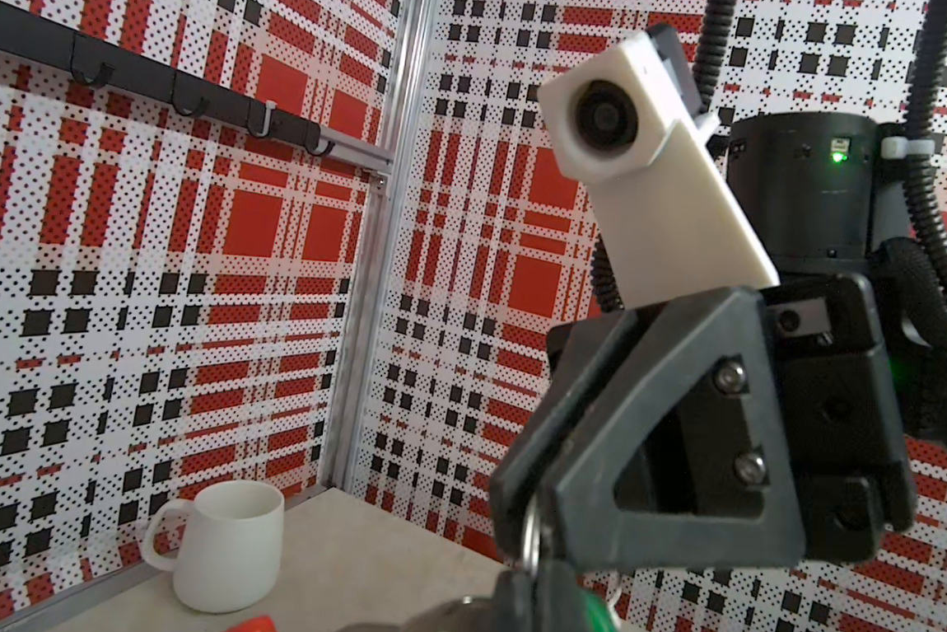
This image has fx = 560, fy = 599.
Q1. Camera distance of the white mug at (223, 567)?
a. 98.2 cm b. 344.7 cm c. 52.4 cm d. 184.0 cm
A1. c

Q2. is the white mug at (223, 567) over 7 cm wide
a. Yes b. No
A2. a

